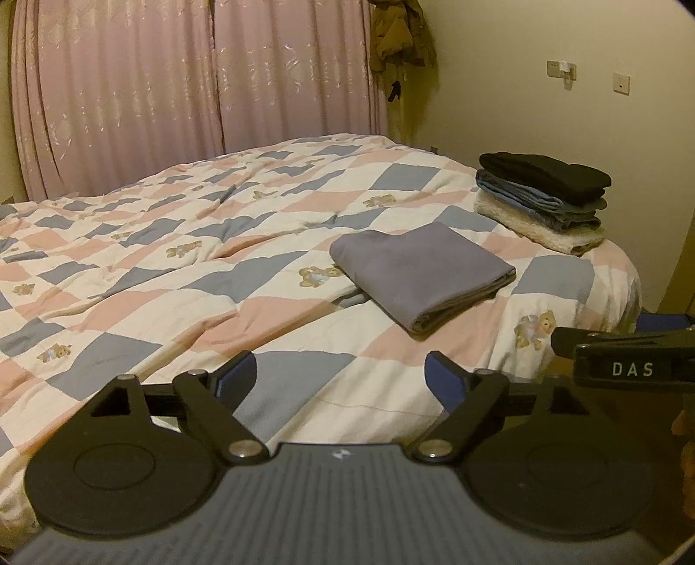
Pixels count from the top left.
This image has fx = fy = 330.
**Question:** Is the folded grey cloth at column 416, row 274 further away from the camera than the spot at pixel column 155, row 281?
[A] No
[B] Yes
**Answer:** A

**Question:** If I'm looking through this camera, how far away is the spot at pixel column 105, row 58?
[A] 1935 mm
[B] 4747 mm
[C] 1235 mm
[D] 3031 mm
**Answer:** C

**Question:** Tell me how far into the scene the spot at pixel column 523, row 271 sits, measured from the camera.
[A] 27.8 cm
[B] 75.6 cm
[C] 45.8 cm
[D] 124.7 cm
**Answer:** C

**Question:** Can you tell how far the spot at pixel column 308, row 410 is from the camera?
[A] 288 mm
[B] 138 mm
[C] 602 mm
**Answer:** A

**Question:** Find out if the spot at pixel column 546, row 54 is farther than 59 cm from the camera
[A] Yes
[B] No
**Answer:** A

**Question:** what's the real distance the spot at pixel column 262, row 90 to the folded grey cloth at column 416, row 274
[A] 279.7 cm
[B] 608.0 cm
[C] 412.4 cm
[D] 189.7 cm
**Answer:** D

